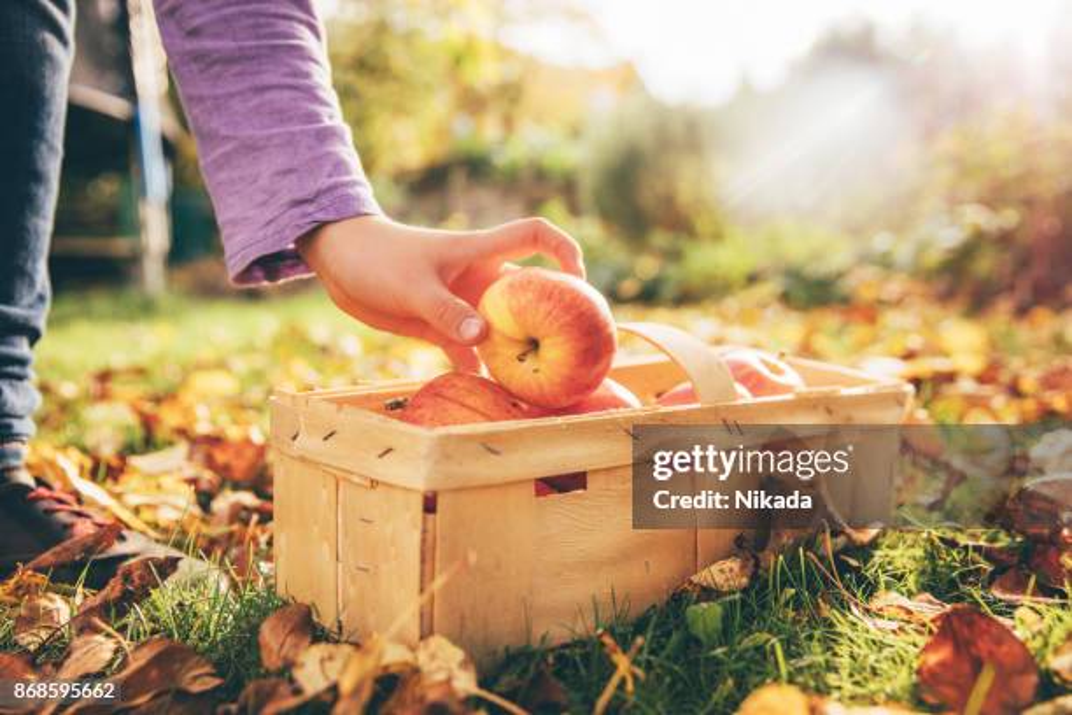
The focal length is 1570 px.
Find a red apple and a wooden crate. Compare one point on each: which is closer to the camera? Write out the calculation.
Red apple: at (547, 337), depth ~ 84.7 cm
Wooden crate: at (493, 509), depth ~ 76.8 cm
Comparison: 76.8 < 84.7
Answer: wooden crate
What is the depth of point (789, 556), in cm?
87.2
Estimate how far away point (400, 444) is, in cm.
76.1
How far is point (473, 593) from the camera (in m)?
0.765
